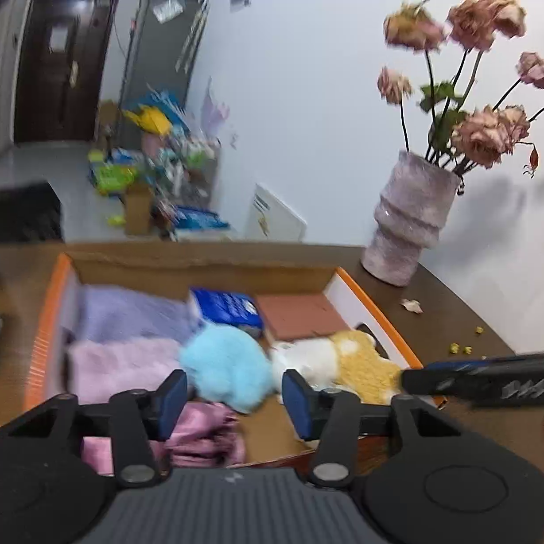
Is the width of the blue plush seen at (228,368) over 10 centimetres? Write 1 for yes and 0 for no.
0
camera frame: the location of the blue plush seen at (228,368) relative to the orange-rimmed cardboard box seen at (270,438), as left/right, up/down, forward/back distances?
3.6 centimetres to the left / 6.0 centimetres up / 1.3 centimetres forward
